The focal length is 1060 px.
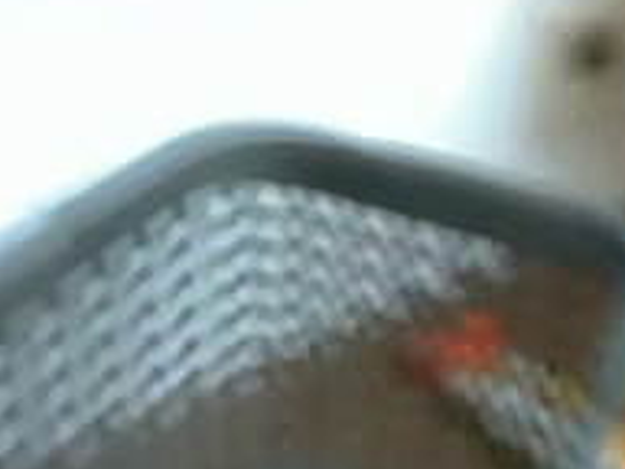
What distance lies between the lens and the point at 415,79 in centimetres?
90.4

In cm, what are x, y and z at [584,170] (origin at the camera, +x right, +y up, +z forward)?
(29.1, 6.8, 111.0)

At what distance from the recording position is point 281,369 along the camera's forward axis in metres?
0.781

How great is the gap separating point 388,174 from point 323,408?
0.246 m

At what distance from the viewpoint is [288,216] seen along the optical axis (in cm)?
69.2

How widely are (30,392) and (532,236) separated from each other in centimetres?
27.6

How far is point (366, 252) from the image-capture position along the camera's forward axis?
695 millimetres

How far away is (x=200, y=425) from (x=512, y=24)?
46.1 cm

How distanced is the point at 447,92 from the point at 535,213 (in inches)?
13.61

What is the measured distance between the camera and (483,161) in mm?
1005

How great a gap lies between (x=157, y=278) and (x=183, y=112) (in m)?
0.180

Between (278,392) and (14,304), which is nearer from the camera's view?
(14,304)

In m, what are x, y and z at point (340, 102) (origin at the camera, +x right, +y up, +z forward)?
(0.025, 0.106, 0.864)

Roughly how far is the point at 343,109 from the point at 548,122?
0.267 meters

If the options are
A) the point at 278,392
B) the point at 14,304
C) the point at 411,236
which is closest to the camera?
the point at 14,304

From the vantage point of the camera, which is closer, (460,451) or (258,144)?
(258,144)

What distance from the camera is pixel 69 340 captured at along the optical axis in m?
0.587

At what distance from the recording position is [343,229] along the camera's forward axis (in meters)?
0.691

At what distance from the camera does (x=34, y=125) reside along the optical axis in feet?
2.360

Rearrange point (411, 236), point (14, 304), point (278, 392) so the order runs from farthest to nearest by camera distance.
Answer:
point (278, 392) > point (411, 236) > point (14, 304)

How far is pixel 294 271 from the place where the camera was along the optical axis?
0.720 meters

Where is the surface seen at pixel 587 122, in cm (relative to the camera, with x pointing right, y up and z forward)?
(28.6, 11.8, 107.6)
